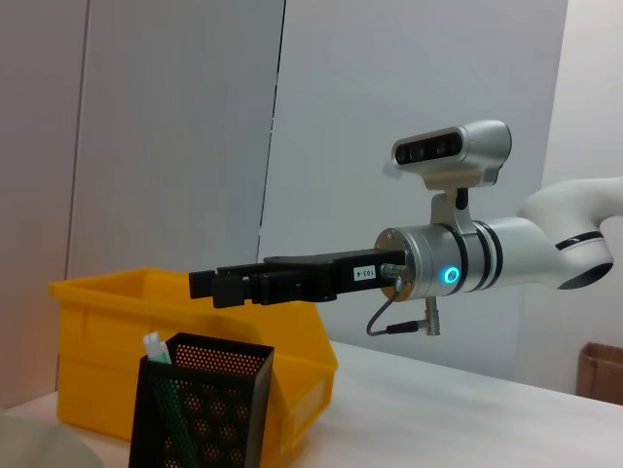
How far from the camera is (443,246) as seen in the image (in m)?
0.481

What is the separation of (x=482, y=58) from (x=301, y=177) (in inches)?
12.25

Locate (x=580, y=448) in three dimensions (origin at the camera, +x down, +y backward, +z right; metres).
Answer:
(0.209, -0.592, 0.273)

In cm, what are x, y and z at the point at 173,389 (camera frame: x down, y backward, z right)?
(9.2, -35.8, -7.9)

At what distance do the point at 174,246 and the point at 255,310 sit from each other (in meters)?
0.205

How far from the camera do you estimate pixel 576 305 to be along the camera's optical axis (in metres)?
2.606

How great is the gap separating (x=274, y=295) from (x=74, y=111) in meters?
0.275

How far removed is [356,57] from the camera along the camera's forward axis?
888 millimetres

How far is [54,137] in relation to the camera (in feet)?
1.754

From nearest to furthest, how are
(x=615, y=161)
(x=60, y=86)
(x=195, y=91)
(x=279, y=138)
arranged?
(x=60, y=86)
(x=195, y=91)
(x=279, y=138)
(x=615, y=161)

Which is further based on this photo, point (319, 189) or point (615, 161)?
point (615, 161)

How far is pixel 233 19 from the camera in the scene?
0.790 metres

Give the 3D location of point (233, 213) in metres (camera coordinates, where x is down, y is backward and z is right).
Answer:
(-0.035, -0.860, -0.104)

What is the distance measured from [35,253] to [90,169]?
0.326 feet

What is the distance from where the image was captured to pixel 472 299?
845mm

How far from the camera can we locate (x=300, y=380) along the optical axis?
551mm

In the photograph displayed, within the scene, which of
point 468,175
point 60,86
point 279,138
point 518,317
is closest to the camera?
point 468,175

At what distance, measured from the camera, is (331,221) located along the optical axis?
91.1 cm

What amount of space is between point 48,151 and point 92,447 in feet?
0.840

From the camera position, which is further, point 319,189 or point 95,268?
point 319,189

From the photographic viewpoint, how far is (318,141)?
912 millimetres

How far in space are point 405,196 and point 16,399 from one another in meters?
0.567
